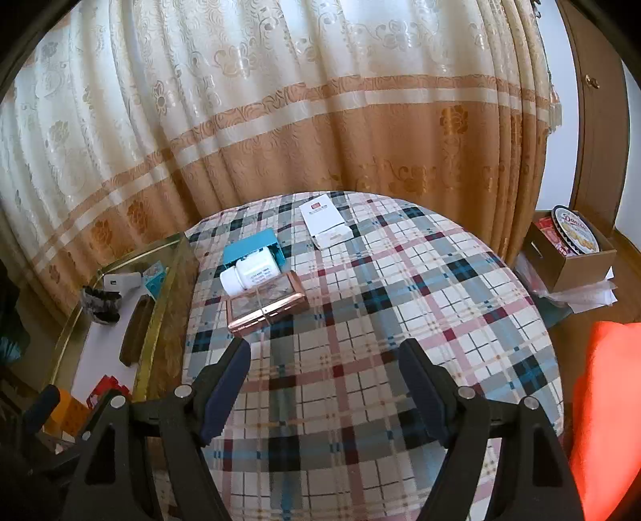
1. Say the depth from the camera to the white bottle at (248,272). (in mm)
226
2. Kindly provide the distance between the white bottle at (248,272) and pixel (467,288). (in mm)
195
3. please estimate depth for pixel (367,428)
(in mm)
125
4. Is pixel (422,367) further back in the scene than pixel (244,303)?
No.
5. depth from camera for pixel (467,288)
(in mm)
177
